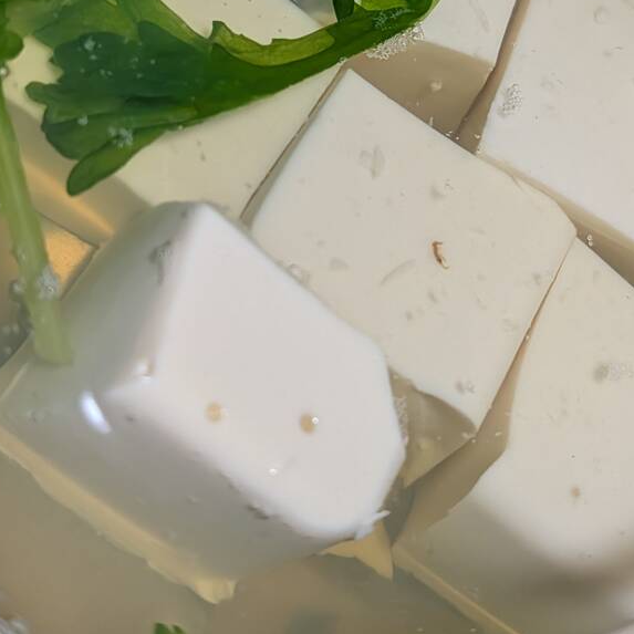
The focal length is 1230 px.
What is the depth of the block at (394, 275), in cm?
13.7
